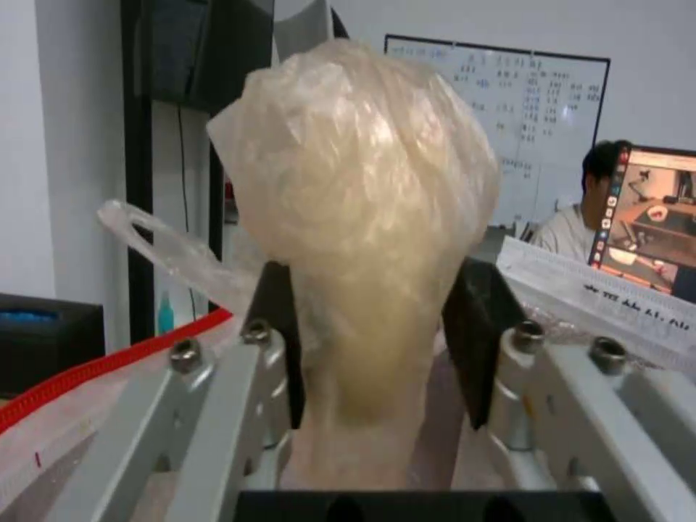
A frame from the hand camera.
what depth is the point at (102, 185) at Looks like 0.800 meters.
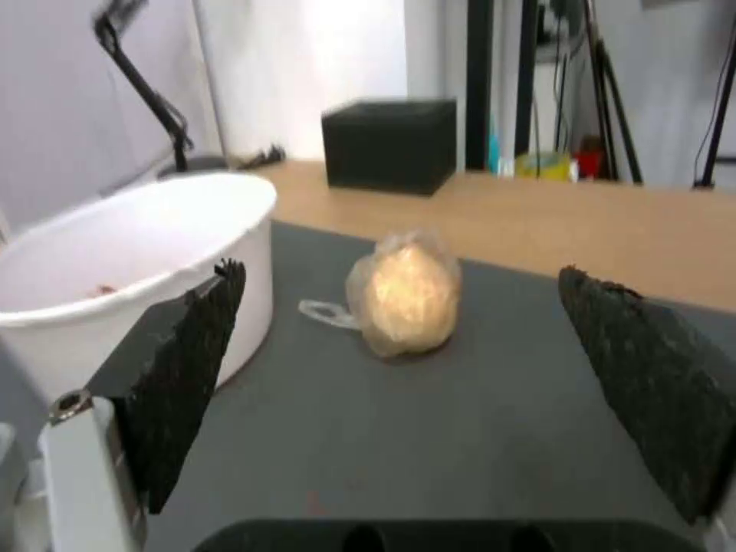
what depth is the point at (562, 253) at Looks like 0.410 meters.
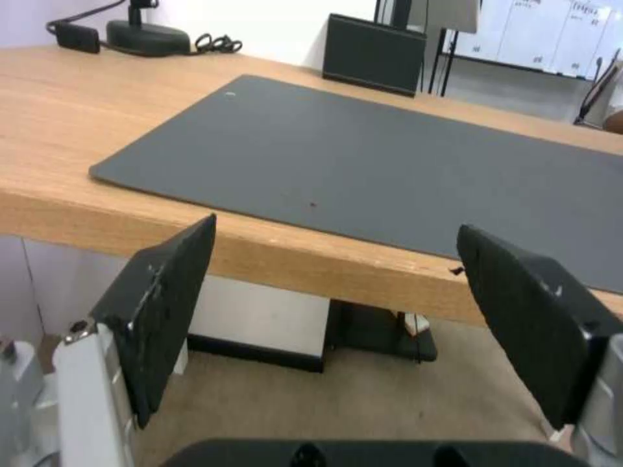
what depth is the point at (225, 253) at Looks like 0.198 meters.
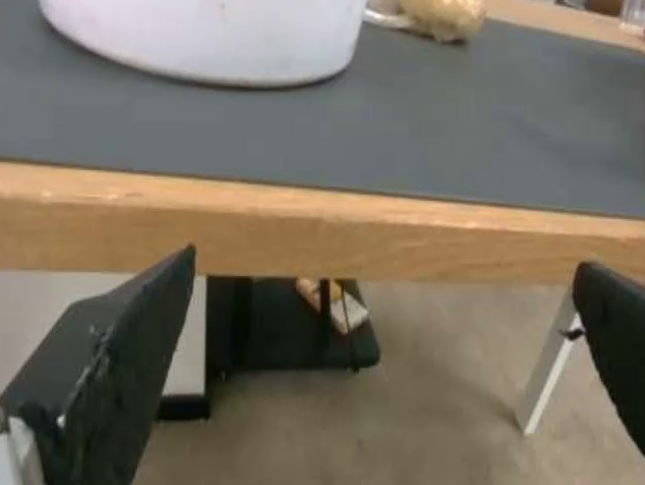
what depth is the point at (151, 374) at Looks like 0.106 meters.
